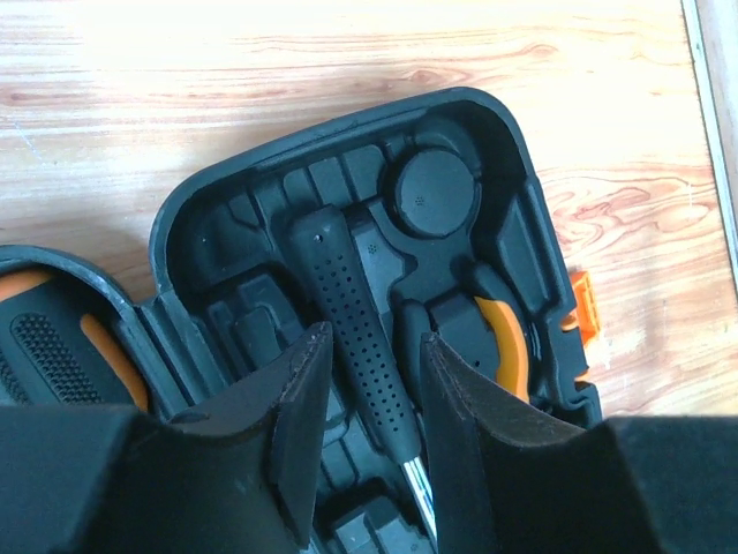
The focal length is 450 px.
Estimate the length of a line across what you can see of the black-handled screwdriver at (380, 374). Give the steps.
Actual span ≈ 1.8 cm
Edge pixels: (353, 385), (396, 368)
Span in the image = √((396 - 353)² + (385 - 368)²) = 46 px
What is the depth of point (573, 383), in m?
0.21
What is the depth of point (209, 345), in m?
0.14
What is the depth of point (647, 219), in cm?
25.1
